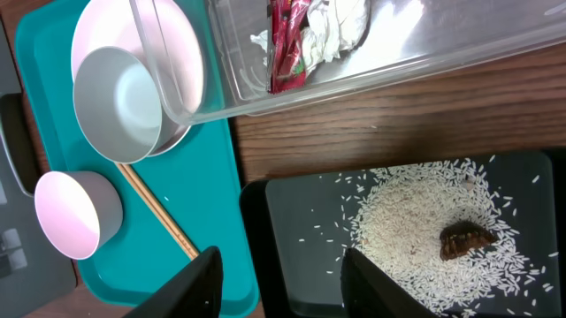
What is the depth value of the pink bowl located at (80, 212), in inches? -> Roughly 16.3 inches from the viewpoint.
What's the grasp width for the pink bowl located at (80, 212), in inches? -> The pink bowl located at (80, 212): about 4.7 inches.
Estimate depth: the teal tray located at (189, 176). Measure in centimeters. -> Its depth is about 34.8 centimeters.
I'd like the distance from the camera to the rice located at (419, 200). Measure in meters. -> It's 0.260 meters away.
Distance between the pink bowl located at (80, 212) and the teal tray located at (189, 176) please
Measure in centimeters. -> Estimated: 20.1 centimeters.
